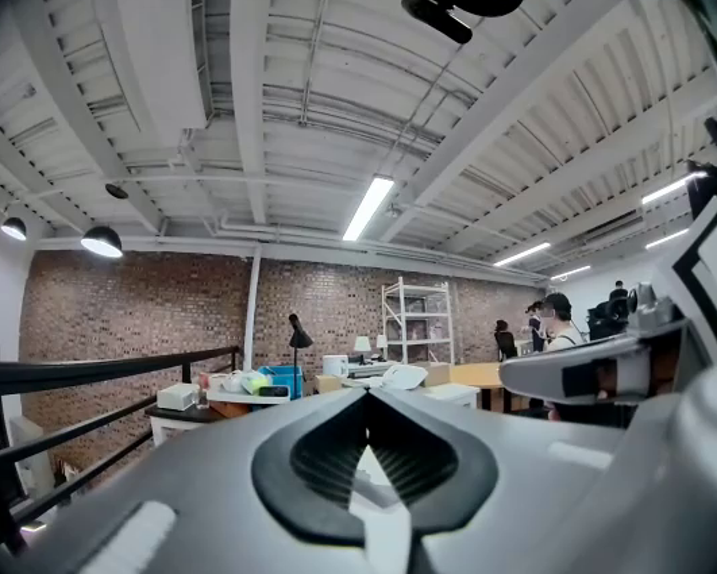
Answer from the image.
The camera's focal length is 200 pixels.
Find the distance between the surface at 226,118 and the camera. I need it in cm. It's about 134 cm away.
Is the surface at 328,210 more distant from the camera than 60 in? yes
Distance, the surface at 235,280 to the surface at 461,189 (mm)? I'd say 3508 mm.
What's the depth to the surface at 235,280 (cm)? It's about 285 cm away.
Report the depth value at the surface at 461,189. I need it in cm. Roughly 243 cm from the viewpoint.
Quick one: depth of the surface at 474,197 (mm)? It's about 2554 mm away.
